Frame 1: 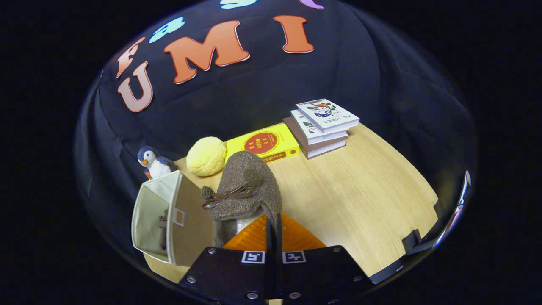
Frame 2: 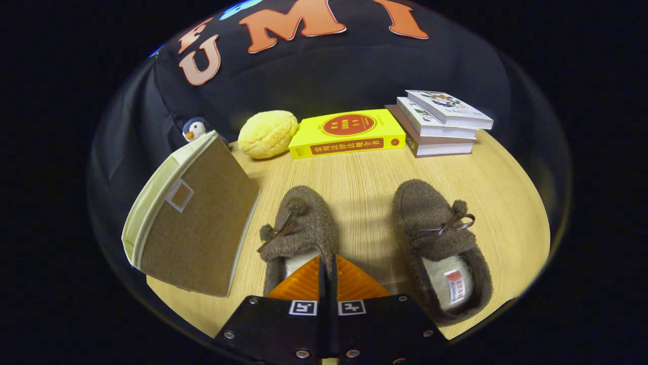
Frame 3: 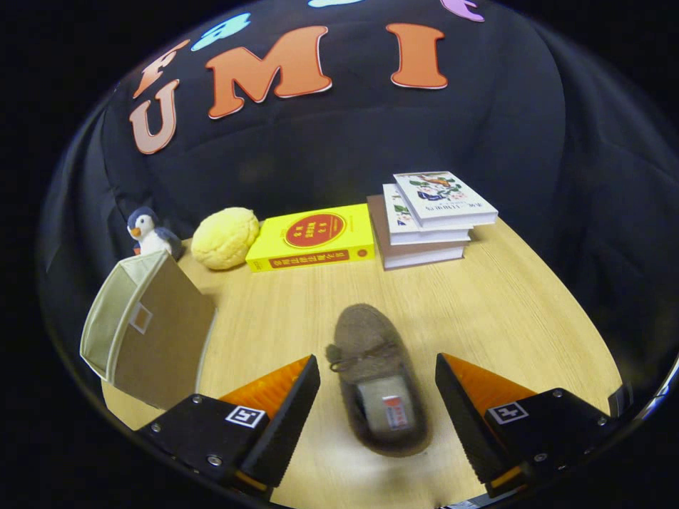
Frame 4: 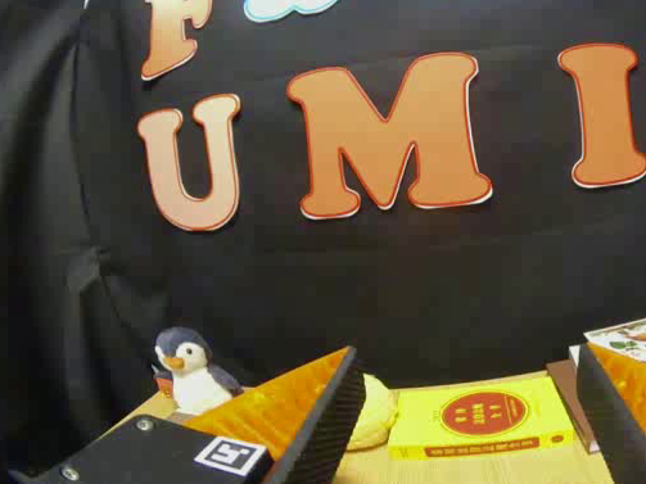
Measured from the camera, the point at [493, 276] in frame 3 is 36cm away.
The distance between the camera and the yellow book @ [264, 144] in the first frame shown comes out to 49cm.
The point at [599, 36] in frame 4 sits 57cm from the camera.
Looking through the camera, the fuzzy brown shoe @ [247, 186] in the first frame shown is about 15cm away.
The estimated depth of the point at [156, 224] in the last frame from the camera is 96cm.
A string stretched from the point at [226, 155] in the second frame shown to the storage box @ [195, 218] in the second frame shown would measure 13cm.
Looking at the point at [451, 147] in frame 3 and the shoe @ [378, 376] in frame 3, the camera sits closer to the shoe @ [378, 376] in frame 3.
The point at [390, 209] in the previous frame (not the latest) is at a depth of 46cm.
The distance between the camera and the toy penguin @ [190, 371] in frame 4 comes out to 68cm.
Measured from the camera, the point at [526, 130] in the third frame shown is 45cm away.
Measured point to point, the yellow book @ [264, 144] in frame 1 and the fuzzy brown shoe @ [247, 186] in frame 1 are 35cm apart.
